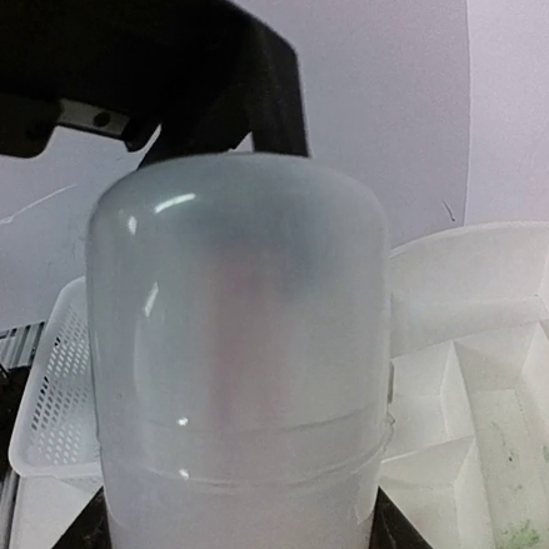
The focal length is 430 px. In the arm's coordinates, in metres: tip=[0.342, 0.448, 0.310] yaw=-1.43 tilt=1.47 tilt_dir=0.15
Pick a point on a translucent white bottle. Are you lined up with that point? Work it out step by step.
Translucent white bottle: pixel (238, 266)
Where the gripper would land if lowered vertically: (238, 493)
Offset right in the image ≈ 0.010 m
Offset up in the image ≈ -0.010 m (as if seen from straight overhead; perspective puts the point's pixel above the landing spot)
Image right, in the arm's axes = (cos(yaw), sin(yaw)) = (cos(-1.43), sin(-1.43)) = (0.140, -0.990)
Image up, in the arm's axes = (-sin(yaw), cos(yaw)) = (0.990, 0.140)
Move = offset right * image right + offset up * image up = 0.010 * (0.140, -0.990) + (-0.010) * (0.990, 0.140) = (-0.009, -0.011) m
Goal = tip + move = (0.342, 0.448) + (-0.009, -0.011) = (0.333, 0.437) m
Length of the move = sqrt((-0.009)^2 + (-0.011)^2) = 0.014 m
Lined up (within 0.02 m)? 0.014 < 0.02, so yes
